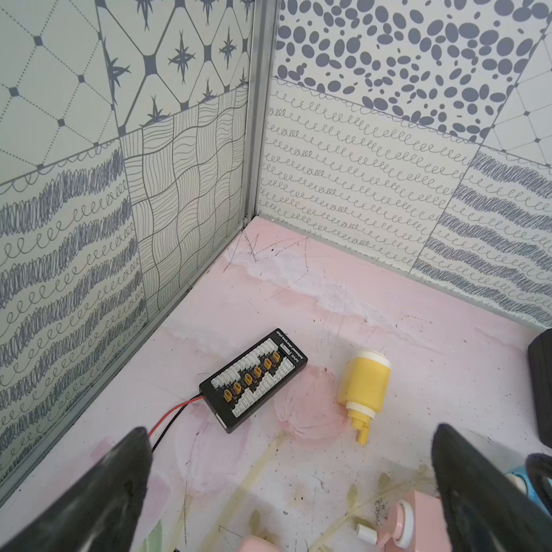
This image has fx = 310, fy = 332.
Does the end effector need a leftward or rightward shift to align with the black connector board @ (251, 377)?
left
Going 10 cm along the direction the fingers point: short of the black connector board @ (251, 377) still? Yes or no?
Yes
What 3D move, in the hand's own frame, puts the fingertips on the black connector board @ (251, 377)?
Left: 5.4 cm, down: 22.4 cm, forward: 24.8 cm
